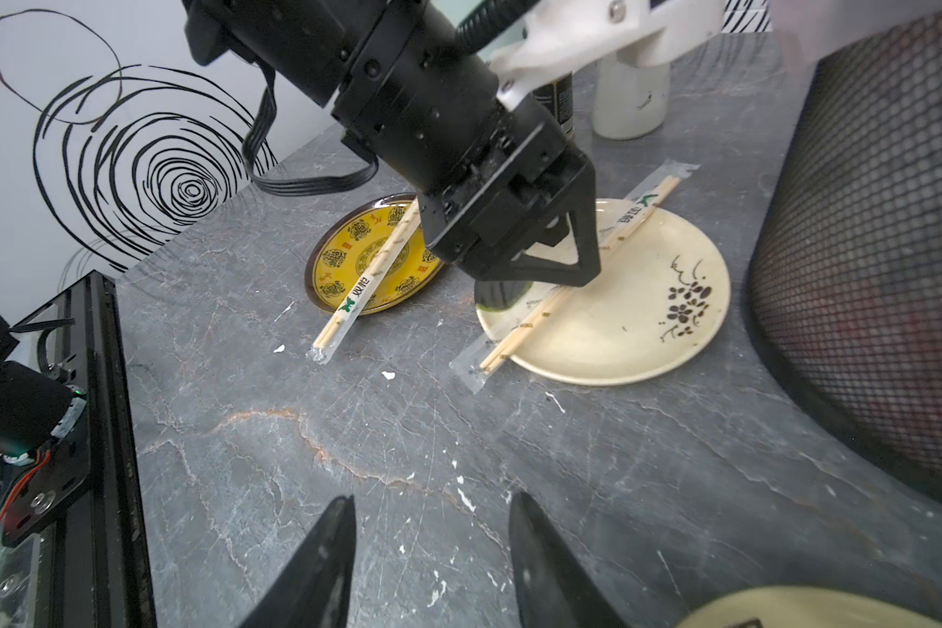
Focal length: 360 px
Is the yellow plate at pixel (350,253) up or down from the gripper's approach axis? down
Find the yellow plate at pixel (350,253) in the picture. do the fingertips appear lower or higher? lower
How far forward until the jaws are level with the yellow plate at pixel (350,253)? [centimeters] ~28.7 cm
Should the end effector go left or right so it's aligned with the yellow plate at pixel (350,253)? left
